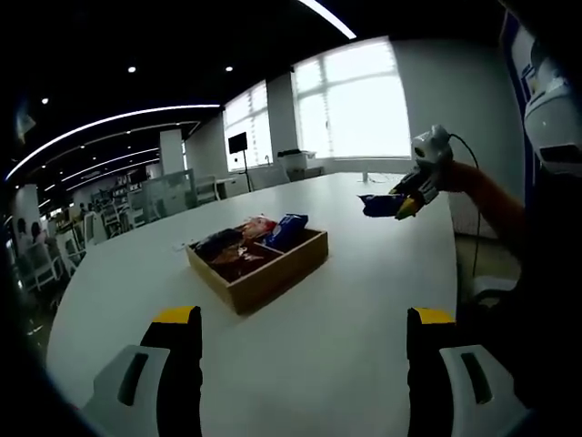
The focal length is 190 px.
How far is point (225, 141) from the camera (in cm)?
418.8
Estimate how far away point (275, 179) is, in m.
1.812
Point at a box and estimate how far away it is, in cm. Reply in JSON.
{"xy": [245, 293], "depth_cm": 22.4}
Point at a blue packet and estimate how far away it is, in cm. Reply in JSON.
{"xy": [292, 223], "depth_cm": 35.8}
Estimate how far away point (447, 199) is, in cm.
64.7
